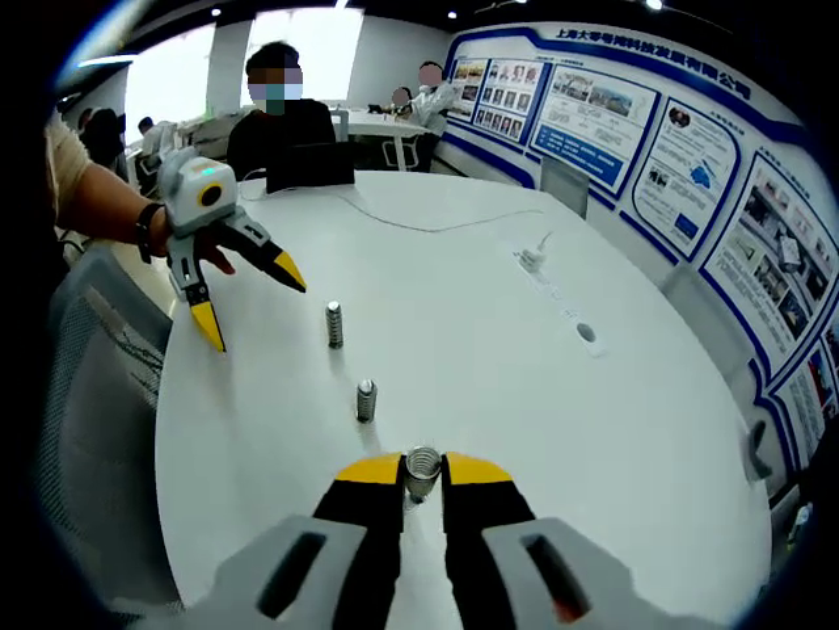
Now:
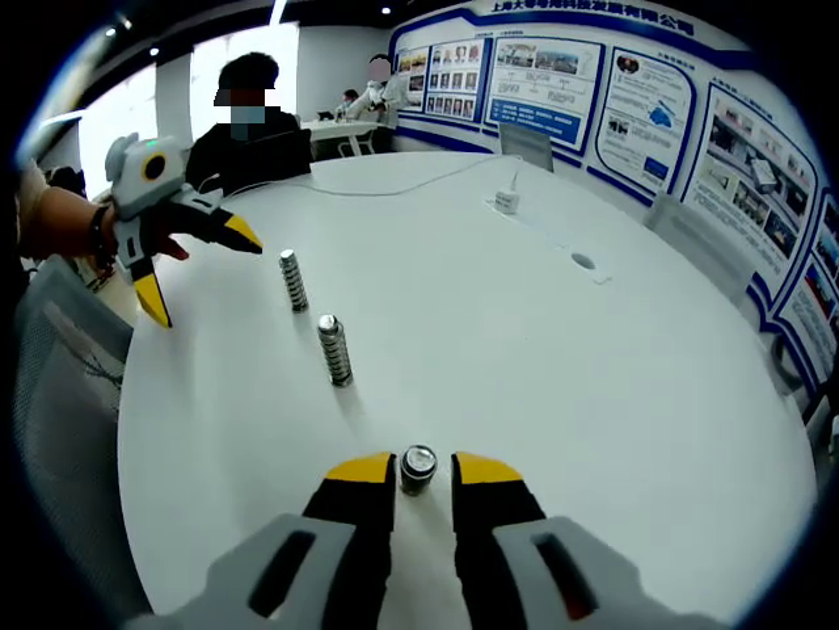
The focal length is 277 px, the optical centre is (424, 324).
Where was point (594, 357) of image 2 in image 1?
[566, 429]
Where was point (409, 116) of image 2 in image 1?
[457, 123]
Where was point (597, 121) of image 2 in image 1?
[638, 168]
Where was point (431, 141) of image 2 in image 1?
[474, 153]
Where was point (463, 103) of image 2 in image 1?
[512, 122]
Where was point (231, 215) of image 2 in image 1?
[280, 251]
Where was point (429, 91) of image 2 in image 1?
[480, 103]
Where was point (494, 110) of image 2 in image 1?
[541, 136]
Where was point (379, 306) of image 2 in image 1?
[401, 356]
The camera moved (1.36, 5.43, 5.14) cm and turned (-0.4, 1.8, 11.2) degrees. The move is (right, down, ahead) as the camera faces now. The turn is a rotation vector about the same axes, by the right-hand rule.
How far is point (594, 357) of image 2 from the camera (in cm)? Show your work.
Same point in image 1: (566, 429)
Lens distortion: too large to triangulate
Estimated depth ≈ 22.6 cm
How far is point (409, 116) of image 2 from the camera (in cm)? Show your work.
Same point in image 1: (457, 123)
Lens distortion: too large to triangulate
Estimated depth ≈ 308.8 cm
